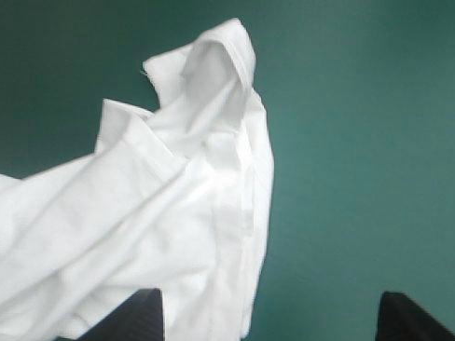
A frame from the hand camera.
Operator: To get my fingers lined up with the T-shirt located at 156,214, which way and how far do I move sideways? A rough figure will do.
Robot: The sideways correction needed to align the end effector with the T-shirt located at 156,214 is 9cm to the left.
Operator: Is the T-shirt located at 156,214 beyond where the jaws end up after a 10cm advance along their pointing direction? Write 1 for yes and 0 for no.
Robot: 1
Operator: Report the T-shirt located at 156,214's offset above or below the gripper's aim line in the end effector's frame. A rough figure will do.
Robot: The up/down offset of the T-shirt located at 156,214 from the tool axis, in the gripper frame, is 6cm down.
